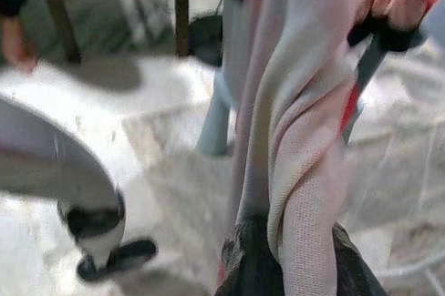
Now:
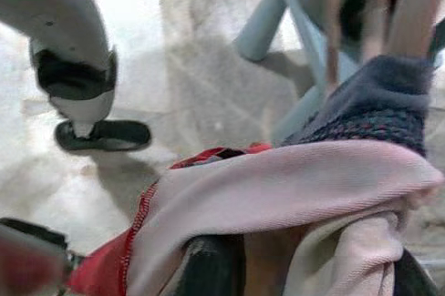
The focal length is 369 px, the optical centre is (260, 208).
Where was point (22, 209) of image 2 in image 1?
out of view
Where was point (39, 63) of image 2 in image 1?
[68, 219]
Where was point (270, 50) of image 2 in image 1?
[228, 141]
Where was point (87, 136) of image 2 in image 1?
[105, 264]
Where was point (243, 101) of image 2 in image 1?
[221, 189]
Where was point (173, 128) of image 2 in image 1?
[172, 232]
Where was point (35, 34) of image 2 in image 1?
[65, 199]
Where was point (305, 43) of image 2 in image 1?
hidden
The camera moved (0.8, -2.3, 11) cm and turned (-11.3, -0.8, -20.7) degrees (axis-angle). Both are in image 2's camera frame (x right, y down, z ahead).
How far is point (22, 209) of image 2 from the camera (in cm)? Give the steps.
In image 1: out of view, so can't triangulate
Depth by eye ≈ 69.3 cm
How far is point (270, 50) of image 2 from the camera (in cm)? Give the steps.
In image 1: (228, 141)
Lens distortion: small
Without the rotation = (228, 141) rotated by (11.3, 0.8, 20.7) degrees = (272, 57)
Shift in y = 57 - 50 = 7 px, too small to triangulate
Depth by eye ≈ 91.1 cm
